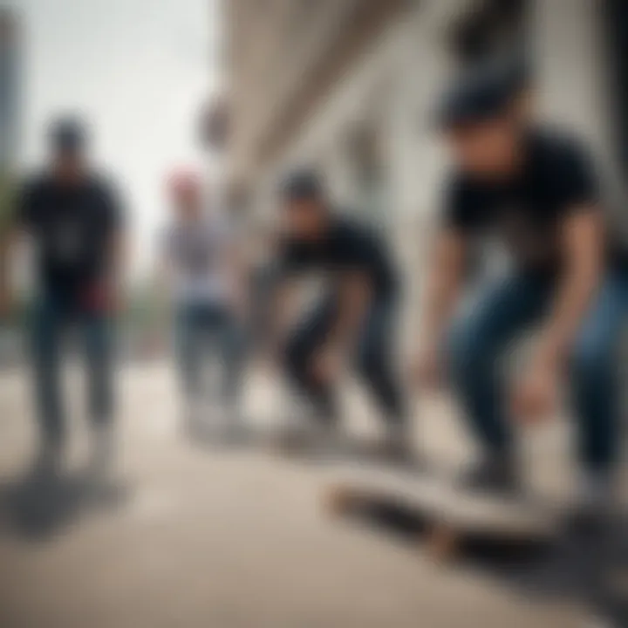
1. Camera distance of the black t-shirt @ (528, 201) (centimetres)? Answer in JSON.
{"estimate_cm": 299}
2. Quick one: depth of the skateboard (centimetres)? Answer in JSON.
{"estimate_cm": 296}
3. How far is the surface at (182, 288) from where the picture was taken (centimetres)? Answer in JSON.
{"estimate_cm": 300}
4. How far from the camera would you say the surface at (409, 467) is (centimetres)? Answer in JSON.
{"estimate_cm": 302}
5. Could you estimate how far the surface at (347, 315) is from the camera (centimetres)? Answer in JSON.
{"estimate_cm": 303}
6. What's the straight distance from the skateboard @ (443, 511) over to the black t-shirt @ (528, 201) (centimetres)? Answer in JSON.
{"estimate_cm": 93}
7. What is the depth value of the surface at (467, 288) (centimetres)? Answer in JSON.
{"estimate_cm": 297}
